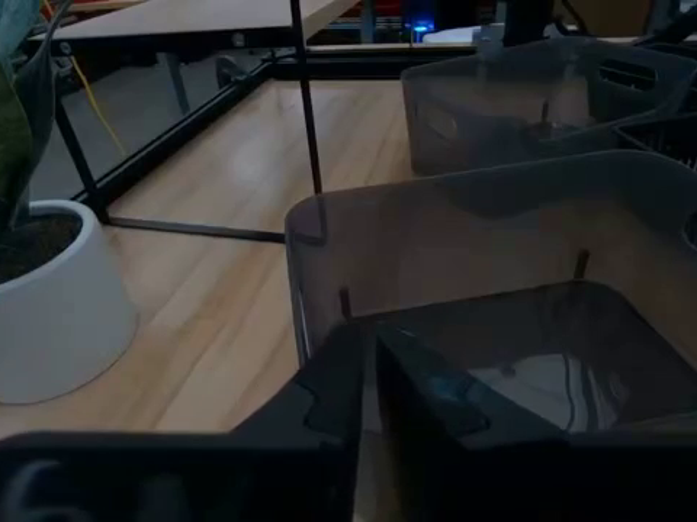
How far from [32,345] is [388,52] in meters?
0.629

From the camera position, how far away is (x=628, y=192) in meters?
0.262

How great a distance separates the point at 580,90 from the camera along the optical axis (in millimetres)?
489

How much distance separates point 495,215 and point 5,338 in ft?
0.848

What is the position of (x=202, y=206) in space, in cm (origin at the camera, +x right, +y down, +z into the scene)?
(-12.9, -4.8, 41.1)

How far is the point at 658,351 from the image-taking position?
0.823 ft

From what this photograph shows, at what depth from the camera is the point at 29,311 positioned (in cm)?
22.0

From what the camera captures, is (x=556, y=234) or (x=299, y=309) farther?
(x=556, y=234)

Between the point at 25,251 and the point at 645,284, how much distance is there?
33.5cm

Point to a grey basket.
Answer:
(520, 290)

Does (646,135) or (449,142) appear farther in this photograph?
(449,142)

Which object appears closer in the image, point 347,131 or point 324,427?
point 324,427

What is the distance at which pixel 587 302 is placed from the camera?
28.4cm

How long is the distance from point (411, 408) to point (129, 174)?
0.452m

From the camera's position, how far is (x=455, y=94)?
453 millimetres

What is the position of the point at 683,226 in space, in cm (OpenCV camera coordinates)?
(16.9, -1.7, 24.1)

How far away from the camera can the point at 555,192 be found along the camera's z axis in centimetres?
26.0

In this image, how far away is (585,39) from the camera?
471 mm
